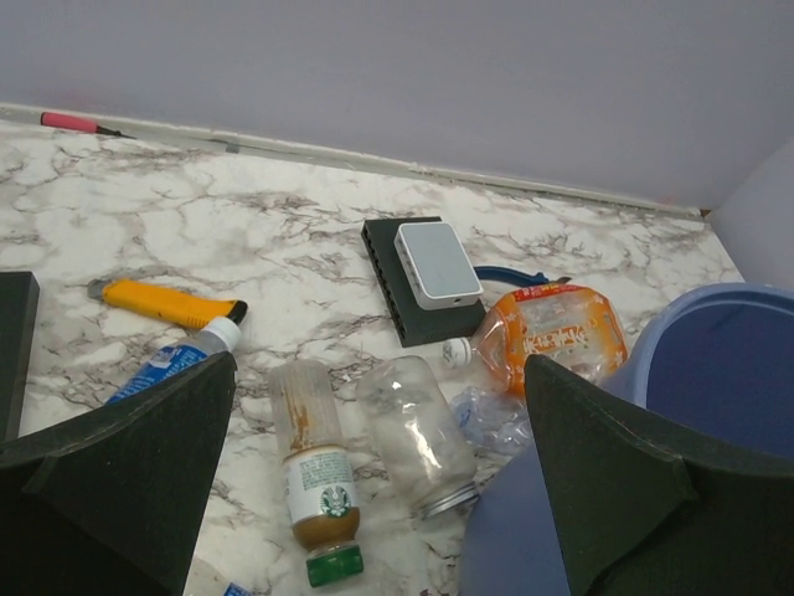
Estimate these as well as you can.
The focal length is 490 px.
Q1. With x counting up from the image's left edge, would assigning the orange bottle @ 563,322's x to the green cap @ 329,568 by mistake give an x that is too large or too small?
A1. too large

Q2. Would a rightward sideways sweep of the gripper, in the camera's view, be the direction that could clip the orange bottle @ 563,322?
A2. yes

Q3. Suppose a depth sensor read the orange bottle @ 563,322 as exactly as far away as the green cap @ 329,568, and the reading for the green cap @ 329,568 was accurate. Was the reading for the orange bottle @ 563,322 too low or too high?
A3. too low

